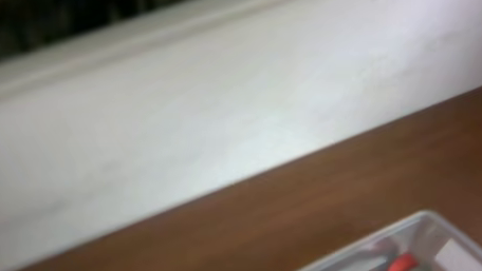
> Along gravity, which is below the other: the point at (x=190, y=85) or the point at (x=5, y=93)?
The point at (x=190, y=85)
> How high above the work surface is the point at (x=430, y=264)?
0.020 m
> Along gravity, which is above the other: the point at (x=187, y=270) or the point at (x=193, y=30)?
The point at (x=193, y=30)
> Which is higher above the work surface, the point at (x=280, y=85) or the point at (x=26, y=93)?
The point at (x=26, y=93)
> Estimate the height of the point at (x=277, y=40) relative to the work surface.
0.306 m
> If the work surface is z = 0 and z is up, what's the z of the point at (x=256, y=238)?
0.000 m
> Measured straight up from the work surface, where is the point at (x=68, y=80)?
0.354 m
